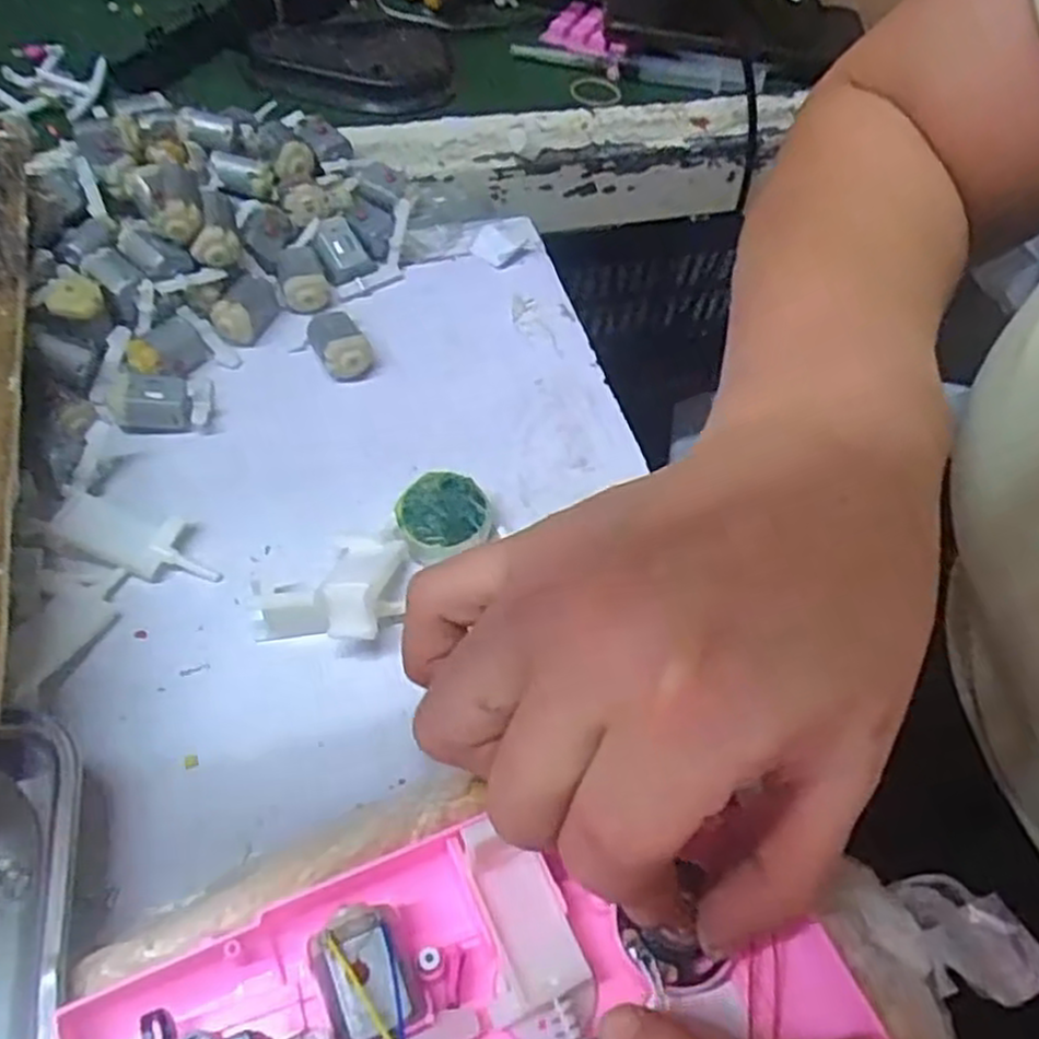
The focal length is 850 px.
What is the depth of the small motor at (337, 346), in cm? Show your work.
Endpoints: (319, 313), (363, 379)
Physical size ≈ 3.2 cm
Apparent size = √((363 - 319)² + (379 - 313)²) = 79 px
Depth = focal length · physical size / apparent size = 850 · 3.2 / 79 = 34.4 cm
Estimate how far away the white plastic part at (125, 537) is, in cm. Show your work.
Endpoints: (50, 529), (222, 577)
Physical size ≈ 6.1 cm
Apparent size = √((222 - 50)² + (577 - 529)²) = 179 px
Depth = focal length · physical size / apparent size = 850 · 6.1 / 179 = 29.0 cm
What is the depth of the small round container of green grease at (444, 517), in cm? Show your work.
Endpoints: (398, 533), (485, 494)
Physical size ≈ 3.4 cm
Apparent size = √((485 - 398)² + (533 - 494)²) = 95 px
Depth = focal length · physical size / apparent size = 850 · 3.4 / 95 = 30.4 cm
